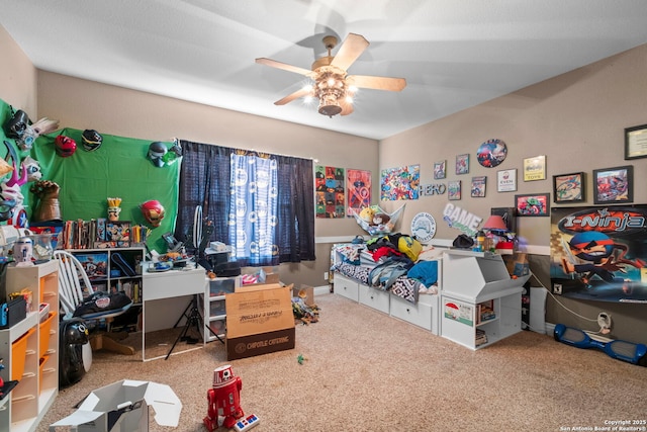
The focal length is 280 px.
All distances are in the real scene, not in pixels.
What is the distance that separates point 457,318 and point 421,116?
103 inches

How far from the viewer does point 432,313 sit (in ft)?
9.29

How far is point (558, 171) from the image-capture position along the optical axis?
109 inches

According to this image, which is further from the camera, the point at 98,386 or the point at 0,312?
the point at 98,386

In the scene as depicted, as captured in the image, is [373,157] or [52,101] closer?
[52,101]

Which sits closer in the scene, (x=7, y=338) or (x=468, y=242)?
(x=7, y=338)

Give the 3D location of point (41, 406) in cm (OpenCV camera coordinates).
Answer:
(-170, 115, 167)

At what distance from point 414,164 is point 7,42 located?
4.38 m

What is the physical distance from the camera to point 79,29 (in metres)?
2.07

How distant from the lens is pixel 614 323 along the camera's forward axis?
2441mm

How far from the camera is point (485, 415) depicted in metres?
1.67

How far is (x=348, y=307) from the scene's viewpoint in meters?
3.65

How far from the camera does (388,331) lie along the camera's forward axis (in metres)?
2.89

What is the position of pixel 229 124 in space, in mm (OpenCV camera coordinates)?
(-1202, -1170, 3547)

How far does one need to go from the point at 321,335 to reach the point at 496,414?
1.56m

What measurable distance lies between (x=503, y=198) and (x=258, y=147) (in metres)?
3.11

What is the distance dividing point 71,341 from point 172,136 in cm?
219

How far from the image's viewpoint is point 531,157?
9.70 feet

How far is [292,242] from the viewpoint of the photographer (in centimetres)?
395

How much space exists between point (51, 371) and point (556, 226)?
433cm

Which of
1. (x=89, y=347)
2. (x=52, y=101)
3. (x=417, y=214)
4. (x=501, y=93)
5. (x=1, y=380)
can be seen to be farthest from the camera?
(x=417, y=214)

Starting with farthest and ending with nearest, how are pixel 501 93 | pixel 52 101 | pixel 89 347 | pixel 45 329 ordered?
1. pixel 501 93
2. pixel 52 101
3. pixel 89 347
4. pixel 45 329

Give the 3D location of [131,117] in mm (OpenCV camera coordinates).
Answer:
(-2064, -1057, 2973)
